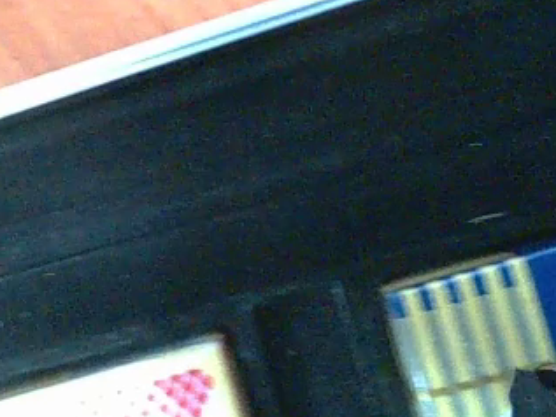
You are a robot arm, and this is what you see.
### Checking: how far is point [427, 400] from my camera right now?
1. 251 mm
2. 68 mm
3. 483 mm
4. 131 mm
4

### Checking: how far is point [232, 251] from my camera right now?
1. 131 mm
2. 66 mm
1

### Checking: how far is point [263, 120] from my camera right now?
1. 127 mm
2. 231 mm
1

### Checking: how far is point [425, 44] from my camera right now?
1. 895 mm
2. 242 mm
3. 126 mm
4. 466 mm
3

### Checking: how far is point [374, 288] from my camera right now?
1. 77 mm
2. 132 mm
2

### Checking: how far is point [193, 321] from my camera right now?
1. 132 mm
2. 221 mm
1

### please estimate depth for point [188, 321]
1. 73 mm
2. 237 mm
3. 132 mm
4. 41 mm
3

### Distance of point [193, 321] relative to point [263, 120]?
1. 40 mm
2. 85 mm
1

